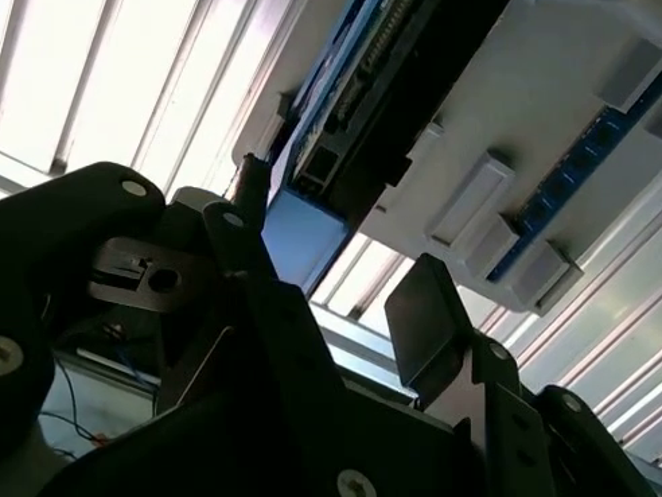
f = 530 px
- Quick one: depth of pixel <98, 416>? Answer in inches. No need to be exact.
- 51 inches.
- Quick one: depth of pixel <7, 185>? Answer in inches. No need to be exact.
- 12 inches.
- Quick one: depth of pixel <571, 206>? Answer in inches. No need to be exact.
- 12 inches.
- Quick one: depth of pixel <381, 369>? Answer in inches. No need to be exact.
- 14 inches.
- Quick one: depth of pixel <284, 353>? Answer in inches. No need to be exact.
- 3 inches.
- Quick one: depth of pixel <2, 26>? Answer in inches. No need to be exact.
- 10 inches.
